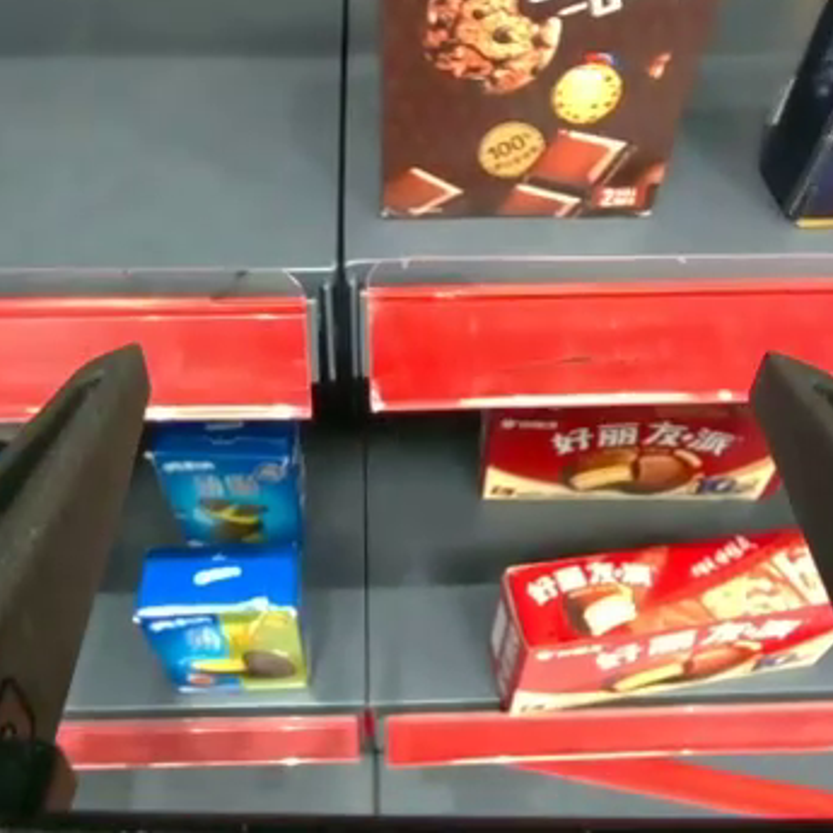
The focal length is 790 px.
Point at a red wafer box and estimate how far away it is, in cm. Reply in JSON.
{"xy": [653, 619], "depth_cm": 49.1}
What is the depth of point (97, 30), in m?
0.345
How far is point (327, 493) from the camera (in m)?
0.658
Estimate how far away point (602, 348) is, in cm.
25.5
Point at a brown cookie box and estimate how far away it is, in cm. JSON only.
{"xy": [539, 51], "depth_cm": 22.2}
